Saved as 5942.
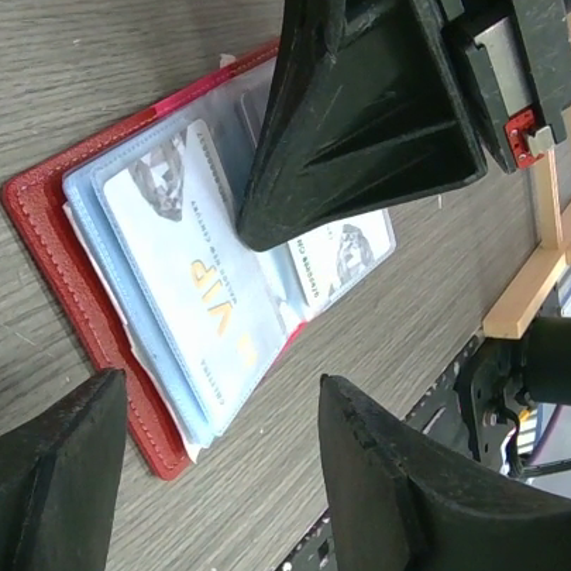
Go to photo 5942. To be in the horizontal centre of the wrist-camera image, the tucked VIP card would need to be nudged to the right.
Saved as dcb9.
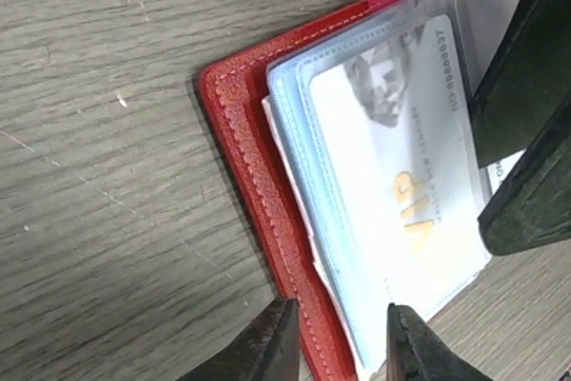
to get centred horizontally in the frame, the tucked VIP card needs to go left.
